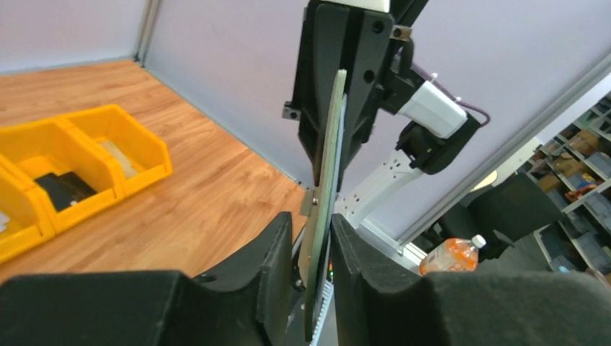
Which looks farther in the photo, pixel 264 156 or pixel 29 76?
pixel 264 156

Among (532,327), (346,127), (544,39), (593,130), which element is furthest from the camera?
(593,130)

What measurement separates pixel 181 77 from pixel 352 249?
104.1cm

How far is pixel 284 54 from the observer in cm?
85.7

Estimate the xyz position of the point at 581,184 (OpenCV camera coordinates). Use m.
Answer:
(3.774, 0.111, 4.293)

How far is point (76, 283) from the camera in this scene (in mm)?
32

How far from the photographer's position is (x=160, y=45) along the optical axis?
3.138ft

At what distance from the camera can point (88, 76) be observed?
773mm

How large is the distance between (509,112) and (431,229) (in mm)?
2020

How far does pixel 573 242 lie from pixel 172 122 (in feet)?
16.401

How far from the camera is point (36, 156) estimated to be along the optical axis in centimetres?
54.7

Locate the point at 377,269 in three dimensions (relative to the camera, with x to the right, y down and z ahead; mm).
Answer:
(17, 23, 78)

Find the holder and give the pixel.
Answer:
[328,158]

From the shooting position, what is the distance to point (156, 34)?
943mm

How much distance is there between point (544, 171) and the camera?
495.7cm

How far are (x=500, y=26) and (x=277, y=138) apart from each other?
0.638 m

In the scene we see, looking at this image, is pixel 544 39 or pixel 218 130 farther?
pixel 218 130

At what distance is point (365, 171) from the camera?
939mm
